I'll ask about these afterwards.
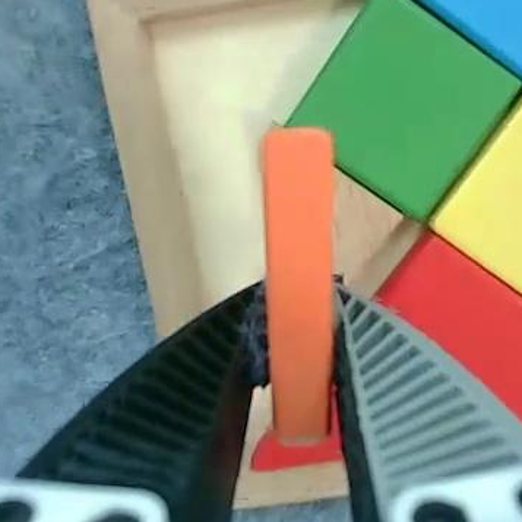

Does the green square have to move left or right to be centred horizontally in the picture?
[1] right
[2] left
2
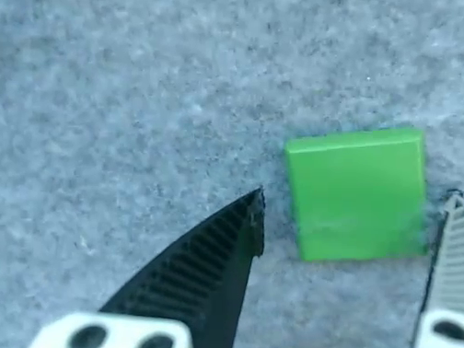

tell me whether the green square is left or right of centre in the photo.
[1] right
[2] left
1
